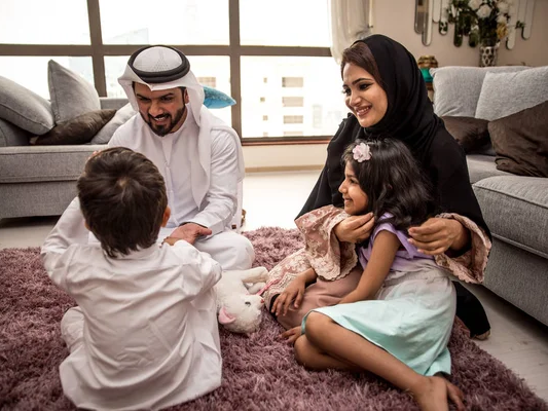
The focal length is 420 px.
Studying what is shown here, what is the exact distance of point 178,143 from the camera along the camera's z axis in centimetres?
182

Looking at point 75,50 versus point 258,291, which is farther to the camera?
point 75,50

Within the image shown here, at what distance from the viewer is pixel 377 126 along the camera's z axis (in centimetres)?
144

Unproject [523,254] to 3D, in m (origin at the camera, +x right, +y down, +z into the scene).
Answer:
(0.94, 0.18, 1.55)

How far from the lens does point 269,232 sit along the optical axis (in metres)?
2.60

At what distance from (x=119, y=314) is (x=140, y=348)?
0.33 ft

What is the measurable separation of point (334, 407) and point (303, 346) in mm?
211

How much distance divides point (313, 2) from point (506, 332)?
446 centimetres

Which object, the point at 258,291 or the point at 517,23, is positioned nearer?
the point at 258,291

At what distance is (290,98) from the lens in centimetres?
524

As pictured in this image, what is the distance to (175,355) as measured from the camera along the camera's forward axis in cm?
108

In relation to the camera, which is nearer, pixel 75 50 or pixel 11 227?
pixel 11 227

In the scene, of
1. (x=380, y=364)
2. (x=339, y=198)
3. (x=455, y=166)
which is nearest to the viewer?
(x=380, y=364)

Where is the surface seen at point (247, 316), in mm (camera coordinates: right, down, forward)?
(-92, 387, 1444)

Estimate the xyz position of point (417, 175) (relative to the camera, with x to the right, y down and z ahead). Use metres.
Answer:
(0.45, -0.10, 1.31)

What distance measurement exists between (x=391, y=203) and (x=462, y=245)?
9.9 inches

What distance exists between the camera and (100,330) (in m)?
1.02

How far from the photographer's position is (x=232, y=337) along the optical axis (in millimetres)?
1463

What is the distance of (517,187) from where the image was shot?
1.60 m

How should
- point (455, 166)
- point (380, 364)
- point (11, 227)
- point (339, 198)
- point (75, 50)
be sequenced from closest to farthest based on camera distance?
point (380, 364) → point (455, 166) → point (339, 198) → point (11, 227) → point (75, 50)

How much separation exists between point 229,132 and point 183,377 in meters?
1.09

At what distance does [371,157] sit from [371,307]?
45 cm

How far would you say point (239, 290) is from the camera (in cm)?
156
